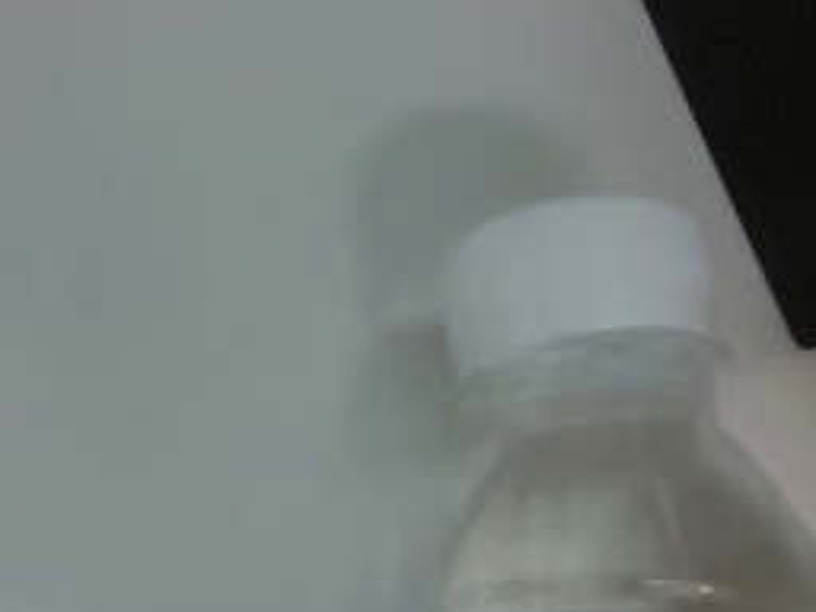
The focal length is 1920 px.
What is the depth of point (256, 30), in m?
0.27
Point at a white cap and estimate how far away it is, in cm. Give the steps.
Position in the image: (559, 269)
Edge pixels: (444, 299), (702, 254)
Size in the image = √((702 − 444)² + (299 − 254)²) = 262 px
Actual size ≈ 3.1 cm
Distance = focal length × actual size / size in the image = 1920 × 3.1 / 262 = 22.7 cm
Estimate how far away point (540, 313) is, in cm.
22.3
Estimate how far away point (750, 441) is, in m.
0.26
